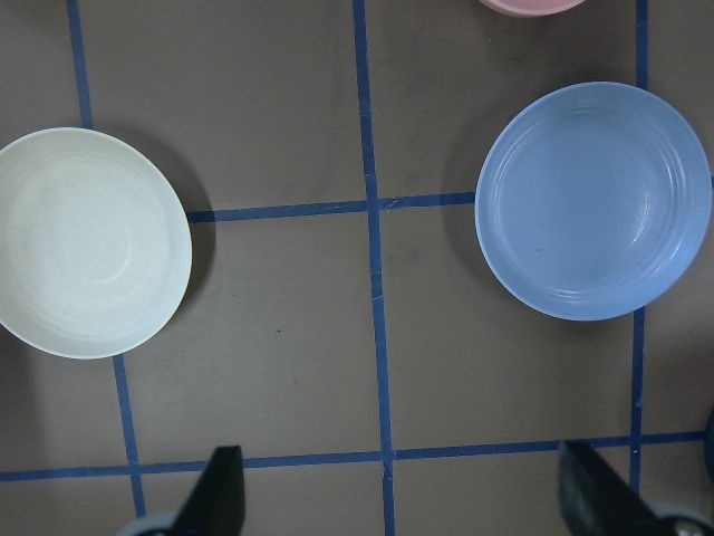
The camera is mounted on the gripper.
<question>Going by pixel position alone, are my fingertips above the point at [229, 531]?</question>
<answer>yes</answer>
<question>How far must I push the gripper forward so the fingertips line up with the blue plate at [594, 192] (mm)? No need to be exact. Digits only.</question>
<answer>307</answer>
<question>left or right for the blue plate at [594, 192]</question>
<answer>right</answer>
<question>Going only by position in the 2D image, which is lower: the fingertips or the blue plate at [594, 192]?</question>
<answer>the fingertips</answer>
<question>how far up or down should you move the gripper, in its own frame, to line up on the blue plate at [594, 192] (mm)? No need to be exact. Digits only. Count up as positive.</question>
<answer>97</answer>
